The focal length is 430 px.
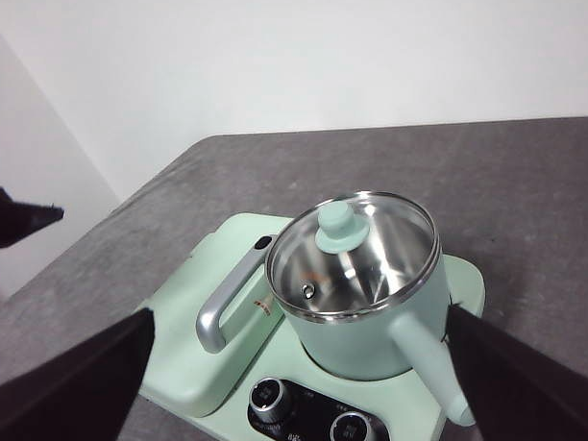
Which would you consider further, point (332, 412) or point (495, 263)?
point (495, 263)

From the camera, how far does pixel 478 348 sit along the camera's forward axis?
101mm

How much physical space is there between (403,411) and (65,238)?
1441 mm

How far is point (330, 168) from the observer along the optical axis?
794mm

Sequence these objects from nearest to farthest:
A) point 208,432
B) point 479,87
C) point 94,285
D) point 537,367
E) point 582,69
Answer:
1. point 537,367
2. point 208,432
3. point 582,69
4. point 479,87
5. point 94,285

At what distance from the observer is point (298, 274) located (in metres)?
0.392

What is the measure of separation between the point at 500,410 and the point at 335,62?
799mm

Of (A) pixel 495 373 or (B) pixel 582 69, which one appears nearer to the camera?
(A) pixel 495 373

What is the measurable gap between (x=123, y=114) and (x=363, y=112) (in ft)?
2.506

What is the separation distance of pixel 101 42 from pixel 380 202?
0.991 meters

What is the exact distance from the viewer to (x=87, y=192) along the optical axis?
1522 millimetres

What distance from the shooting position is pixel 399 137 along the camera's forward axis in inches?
31.25

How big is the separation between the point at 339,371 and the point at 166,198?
0.654 m

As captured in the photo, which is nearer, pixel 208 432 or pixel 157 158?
pixel 208 432

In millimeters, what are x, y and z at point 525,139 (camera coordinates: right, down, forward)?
(351, -123, 656)

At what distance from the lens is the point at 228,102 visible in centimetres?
102.3

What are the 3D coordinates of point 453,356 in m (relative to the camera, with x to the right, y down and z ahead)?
(0.043, 0.036, 0.116)

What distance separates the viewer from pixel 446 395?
281 millimetres

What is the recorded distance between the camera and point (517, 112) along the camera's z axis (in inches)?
27.69

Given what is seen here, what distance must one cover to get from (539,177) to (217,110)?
2.412 ft

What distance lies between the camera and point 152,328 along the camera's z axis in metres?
0.123

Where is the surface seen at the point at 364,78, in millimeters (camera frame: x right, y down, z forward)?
(132, -266, 807)

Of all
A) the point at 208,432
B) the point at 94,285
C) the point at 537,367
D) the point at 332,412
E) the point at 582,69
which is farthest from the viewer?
the point at 94,285
